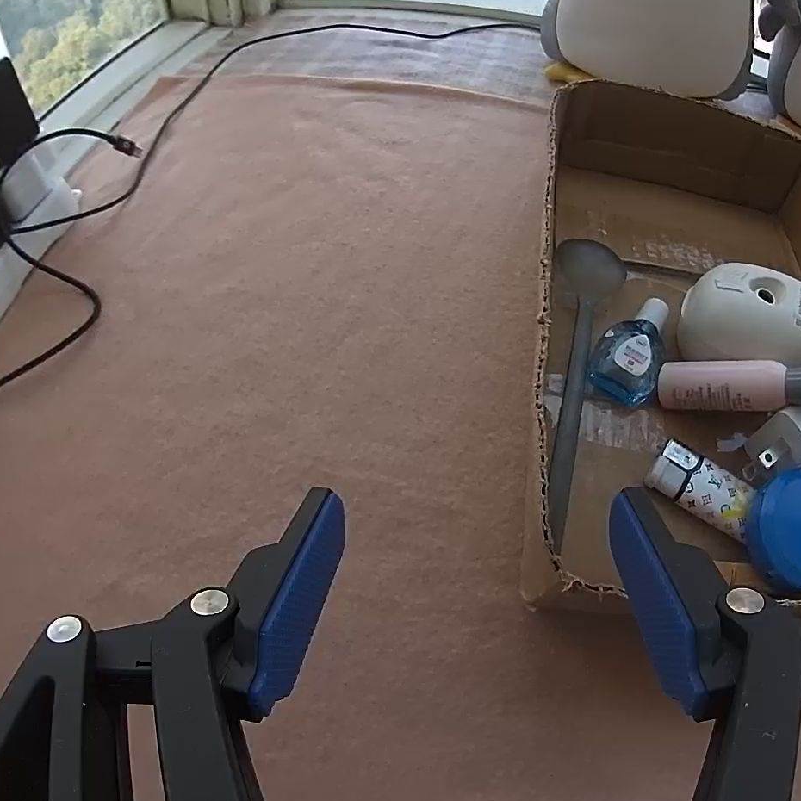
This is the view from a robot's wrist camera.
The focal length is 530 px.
(1) Turn this picture through a half turn: is the blue bottle seen at 628,356 then on the left or right of it?
Solution: left
(2) Right or left: which direction should I push the cardboard box seen at 686,189 to widen its gap from the photo's centre line?
Solution: right
